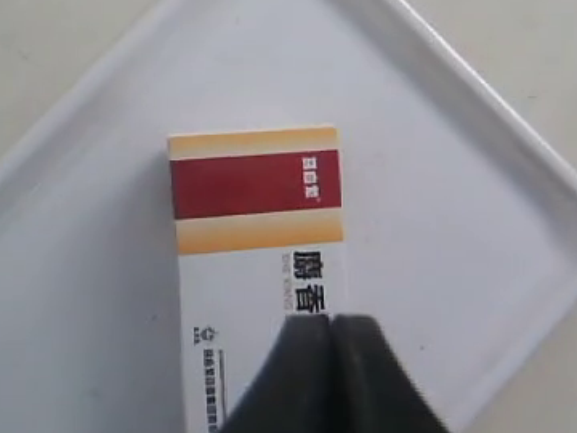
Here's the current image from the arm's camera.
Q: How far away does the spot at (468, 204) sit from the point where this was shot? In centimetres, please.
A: 31.4 cm
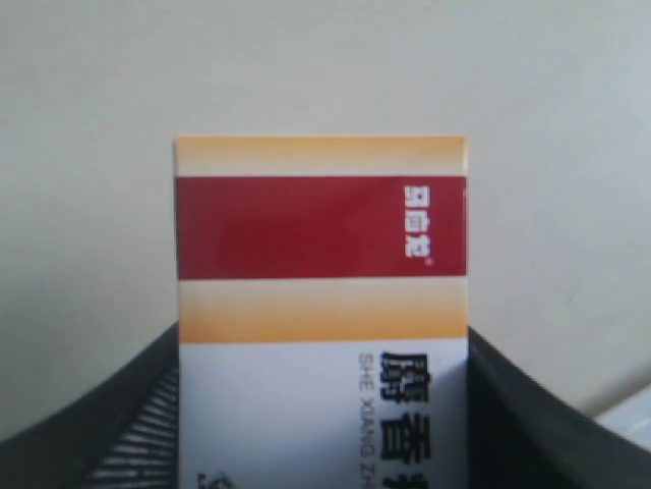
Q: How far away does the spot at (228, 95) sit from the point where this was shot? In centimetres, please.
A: 19.3 cm
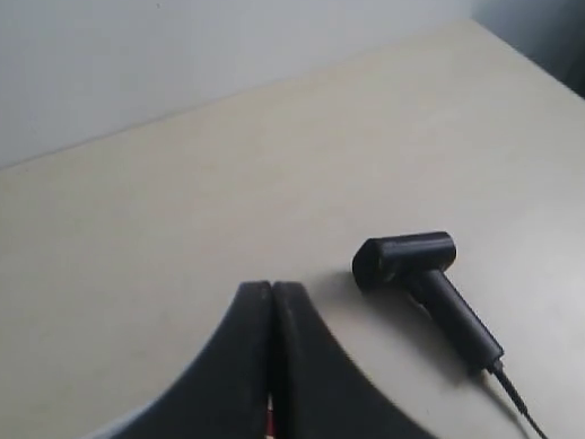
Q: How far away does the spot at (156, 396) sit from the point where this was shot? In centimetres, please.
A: 50.2 cm
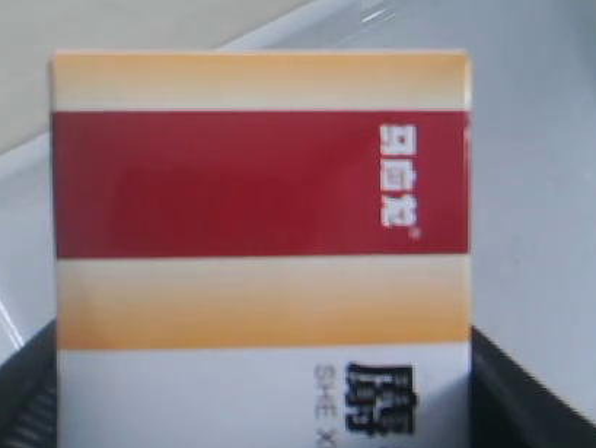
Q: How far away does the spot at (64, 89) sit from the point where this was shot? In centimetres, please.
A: 9.4 cm
